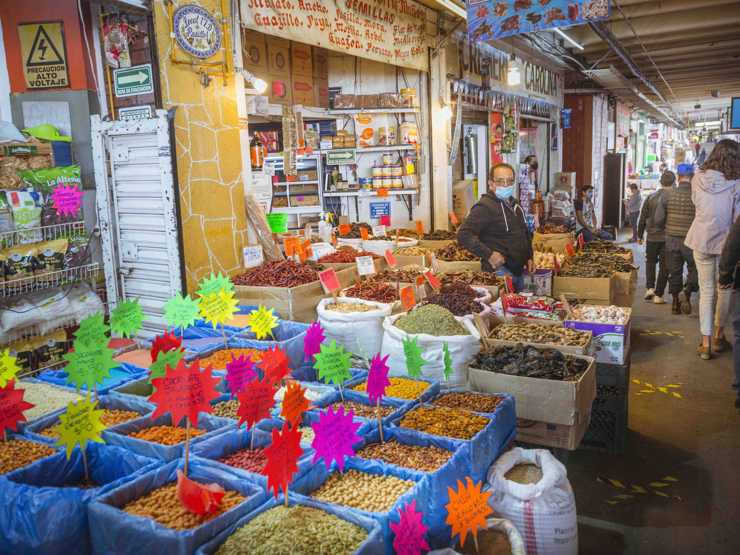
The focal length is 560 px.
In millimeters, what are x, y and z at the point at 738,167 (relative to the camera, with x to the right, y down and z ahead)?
(3514, -1051, 5257)

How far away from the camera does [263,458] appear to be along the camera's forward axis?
2474 mm

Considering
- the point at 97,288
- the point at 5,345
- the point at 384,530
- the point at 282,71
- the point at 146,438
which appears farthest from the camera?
the point at 282,71

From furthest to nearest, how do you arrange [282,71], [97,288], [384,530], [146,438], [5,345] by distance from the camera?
[282,71]
[97,288]
[5,345]
[146,438]
[384,530]

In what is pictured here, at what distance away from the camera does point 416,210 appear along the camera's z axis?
8475 millimetres

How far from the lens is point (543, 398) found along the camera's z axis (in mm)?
2965

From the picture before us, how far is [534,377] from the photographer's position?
3.01 m

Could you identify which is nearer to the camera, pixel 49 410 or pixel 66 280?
pixel 49 410

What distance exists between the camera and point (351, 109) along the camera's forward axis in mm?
7927

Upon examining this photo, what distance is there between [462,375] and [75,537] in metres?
2.19

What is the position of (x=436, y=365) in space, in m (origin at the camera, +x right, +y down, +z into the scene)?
(0.41, 0.55, 3.46)

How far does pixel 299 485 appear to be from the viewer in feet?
7.26

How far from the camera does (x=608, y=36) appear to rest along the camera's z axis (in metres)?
8.67

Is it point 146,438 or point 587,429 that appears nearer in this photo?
point 146,438

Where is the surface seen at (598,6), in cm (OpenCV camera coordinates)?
(221, -261, 533)

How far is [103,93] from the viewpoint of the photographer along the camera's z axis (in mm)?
4446

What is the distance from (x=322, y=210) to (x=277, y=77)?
1.91 m

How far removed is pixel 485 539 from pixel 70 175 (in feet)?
12.5

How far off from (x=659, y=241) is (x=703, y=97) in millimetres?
18763

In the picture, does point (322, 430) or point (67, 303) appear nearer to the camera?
point (322, 430)

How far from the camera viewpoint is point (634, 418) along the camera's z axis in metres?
4.46

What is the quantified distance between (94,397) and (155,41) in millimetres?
2686

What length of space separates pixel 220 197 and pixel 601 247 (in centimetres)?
542
